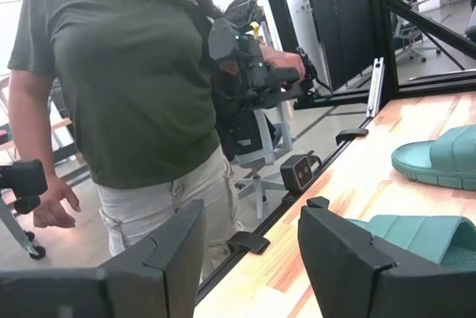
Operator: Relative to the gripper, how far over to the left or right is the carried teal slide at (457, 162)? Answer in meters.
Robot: 0.273 m to the right.
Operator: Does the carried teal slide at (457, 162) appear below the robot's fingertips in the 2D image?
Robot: No.
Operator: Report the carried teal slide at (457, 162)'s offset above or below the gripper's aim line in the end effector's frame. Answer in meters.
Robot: 0.066 m down.
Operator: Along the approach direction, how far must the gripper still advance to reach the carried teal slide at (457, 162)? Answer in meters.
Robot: 0.224 m.
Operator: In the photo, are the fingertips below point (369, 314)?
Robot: No.
